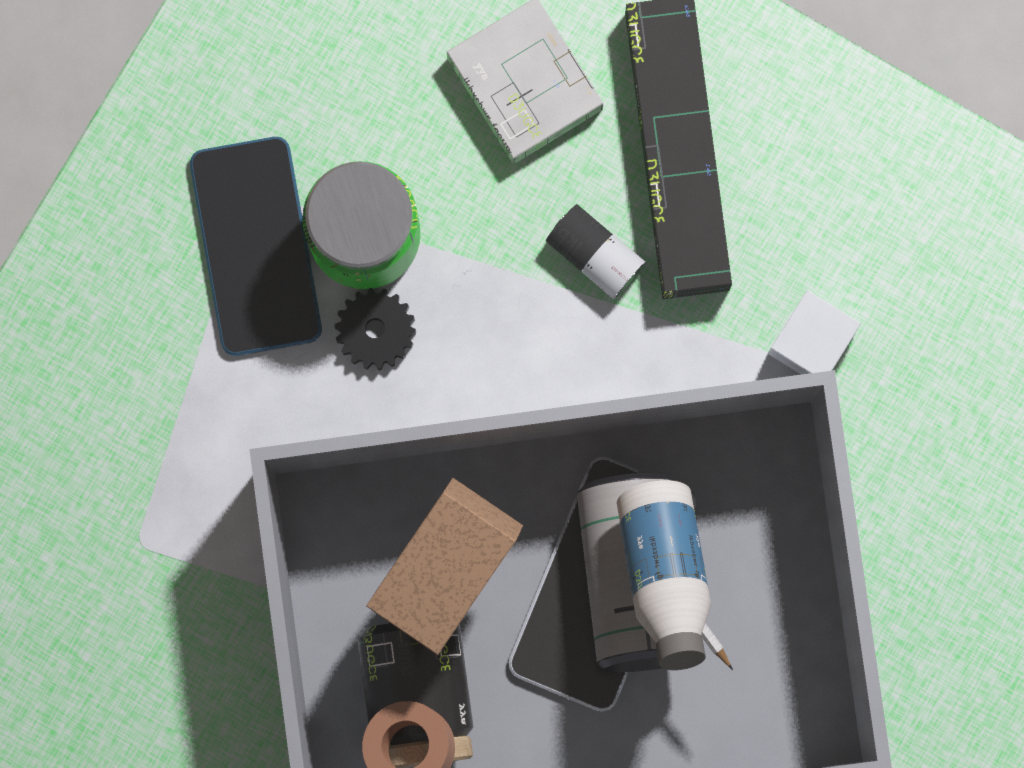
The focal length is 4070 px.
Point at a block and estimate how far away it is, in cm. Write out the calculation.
Location: (814, 336)
Edge pixels: (794, 370), (833, 307)
Size in pixels = sqrt((833 - 794)^2 + (370 - 307)^2) = 74 px
Real size ≈ 4.9 cm
Distance from the camera = focal length * real size / size in pixels = 4070 * 4.9 / 74 = 269.5 cm
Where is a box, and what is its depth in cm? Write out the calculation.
Location: (678, 148)
Edge pixels: (643, 151), (712, 142)
Size in pixels = sqrt((712 - 643)^2 + (151 - 142)^2) = 70 px
Real size ≈ 4.6 cm
Distance from the camera = focal length * real size / size in pixels = 4070 * 4.6 / 70 = 267.5 cm
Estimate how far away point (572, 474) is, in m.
2.728
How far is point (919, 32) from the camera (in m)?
3.660
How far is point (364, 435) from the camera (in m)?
2.614
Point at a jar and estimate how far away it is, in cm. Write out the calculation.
Location: (361, 225)
Edge pixels: (307, 240), (416, 209)
Size in pixels = sqrt((416 - 307)^2 + (240 - 209)^2) = 113 px
Real size ≈ 7.4 cm
Distance from the camera = focal length * real size / size in pixels = 4070 * 7.4 / 113 = 266.5 cm
